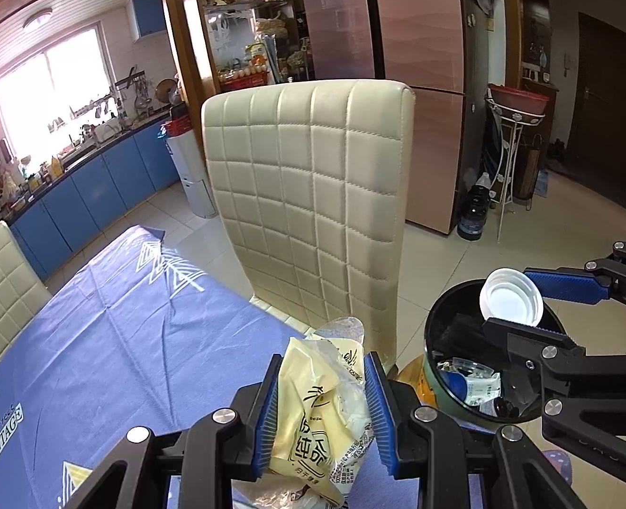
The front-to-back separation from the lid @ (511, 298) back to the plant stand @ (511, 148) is 1.108m.
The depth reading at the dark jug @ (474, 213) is 1.418m.
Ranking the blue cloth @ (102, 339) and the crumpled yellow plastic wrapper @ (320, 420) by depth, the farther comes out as the blue cloth.
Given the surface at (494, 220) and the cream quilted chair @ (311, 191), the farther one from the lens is the surface at (494, 220).
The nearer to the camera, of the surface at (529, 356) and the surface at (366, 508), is the surface at (529, 356).
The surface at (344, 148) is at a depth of 0.331m.
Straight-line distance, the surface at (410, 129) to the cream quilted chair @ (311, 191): 0.171m.
